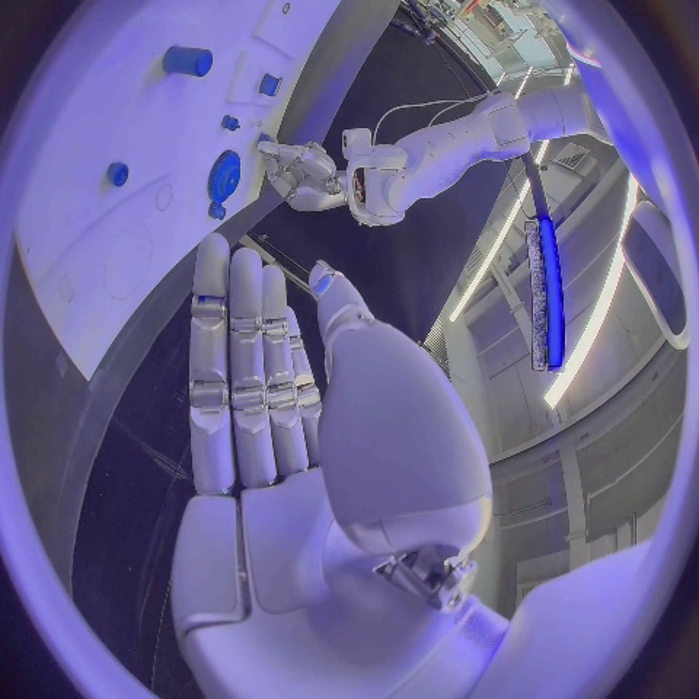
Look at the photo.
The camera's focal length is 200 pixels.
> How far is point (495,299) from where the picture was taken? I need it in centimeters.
That's 253 cm.
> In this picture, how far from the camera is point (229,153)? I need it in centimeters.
It's 18 cm away.
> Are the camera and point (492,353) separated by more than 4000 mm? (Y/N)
N
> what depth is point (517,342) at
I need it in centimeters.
Depth: 207 cm.
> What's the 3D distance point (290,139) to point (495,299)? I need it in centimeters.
339 cm
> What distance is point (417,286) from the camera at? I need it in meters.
Maybe 1.26 m.
